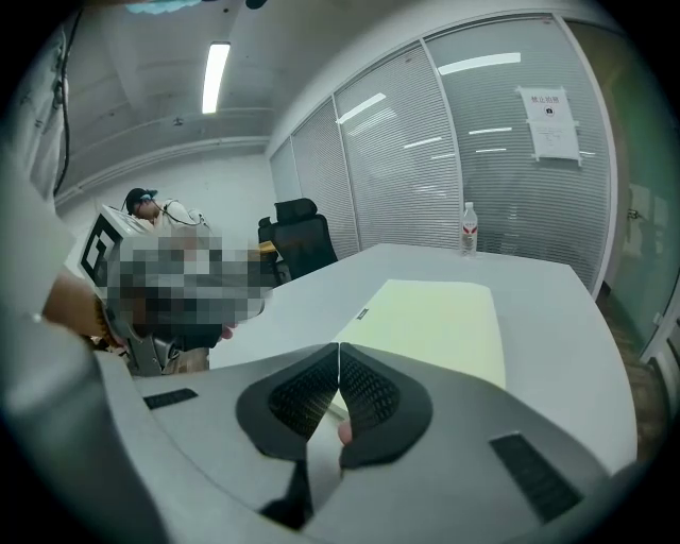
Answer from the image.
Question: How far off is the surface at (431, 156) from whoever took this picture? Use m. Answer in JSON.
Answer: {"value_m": 0.931}

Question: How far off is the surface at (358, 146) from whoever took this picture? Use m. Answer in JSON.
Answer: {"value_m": 1.321}

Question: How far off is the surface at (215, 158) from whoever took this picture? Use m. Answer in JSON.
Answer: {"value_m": 2.152}

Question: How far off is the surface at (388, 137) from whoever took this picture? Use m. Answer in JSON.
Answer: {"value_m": 1.091}

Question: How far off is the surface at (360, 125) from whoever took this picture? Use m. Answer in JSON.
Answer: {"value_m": 1.206}

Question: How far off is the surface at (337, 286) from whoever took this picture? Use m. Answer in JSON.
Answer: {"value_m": 0.542}

